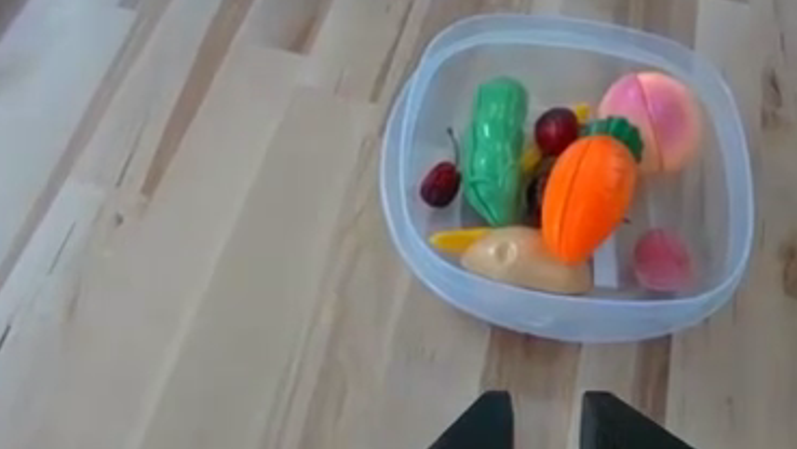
Which direction word would mislead someone about where the green pepper at 502,96 is relative to the peach ball at 651,98, right or left?
Answer: right
If the green pepper at 502,96 were nudged slightly to the right from the camera's view, would the green pepper at 502,96 and the peach ball at 651,98 end up closer together or further apart?
Answer: closer together
